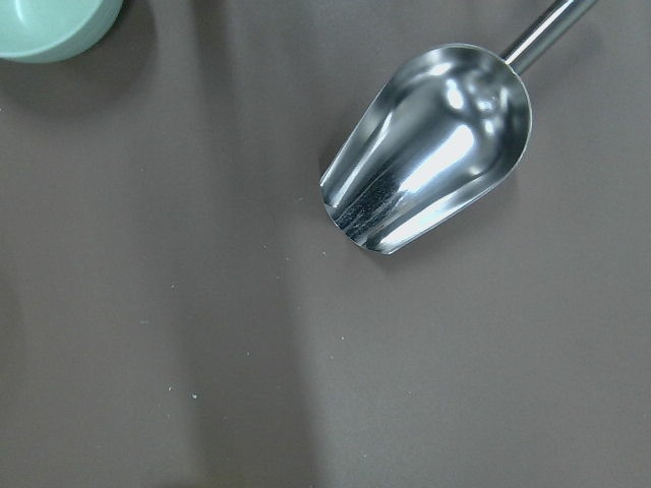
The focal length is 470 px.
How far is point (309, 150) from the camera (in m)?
0.342
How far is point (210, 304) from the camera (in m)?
0.347
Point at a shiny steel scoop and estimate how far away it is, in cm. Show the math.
Location: (438, 142)
Edges: (412, 59), (517, 164)
Size in pixels = √((517 - 412)² + (164 - 59)²) = 148 px
Physical size ≈ 9.4 cm
Distance from the camera = focal length × physical size / size in pixels = 470 × 9.4 / 148 = 29.9 cm
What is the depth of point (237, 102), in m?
0.345
